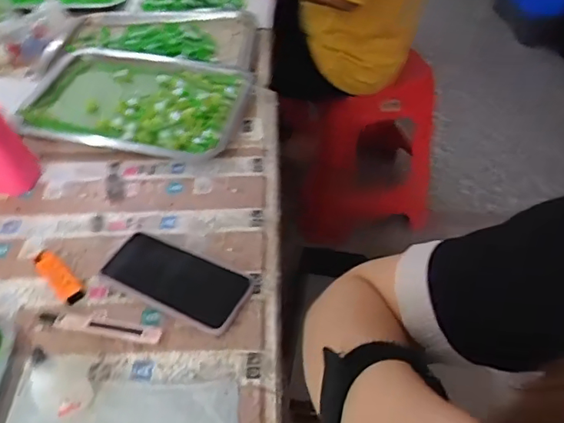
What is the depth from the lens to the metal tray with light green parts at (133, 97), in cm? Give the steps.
Edge pixels: (36, 86), (242, 120)
Actual span parallel to the image plane: about 30.7 cm
Apparent span = sqrt((242 - 36)^2 + (120 - 86)^2) = 209 px
Focal length: about 540 px
Depth = focal length * actual span / apparent span = 540 * 30.7 / 209 = 79.3 cm
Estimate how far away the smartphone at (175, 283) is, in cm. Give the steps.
Edge pixels: (112, 254), (240, 309)
Actual span parallel to the image plane: about 14.6 cm
Apparent span = sqrt((240 - 112)^2 + (309 - 254)^2) = 139 px
Depth = focal length * actual span / apparent span = 540 * 14.6 / 139 = 56.7 cm
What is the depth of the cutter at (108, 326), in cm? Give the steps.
Edge pixels: (39, 315), (160, 337)
Actual span parallel to the image plane: about 12.4 cm
Apparent span = sqrt((160 - 39)^2 + (337 - 315)^2) = 123 px
Depth = focal length * actual span / apparent span = 540 * 12.4 / 123 = 54.4 cm
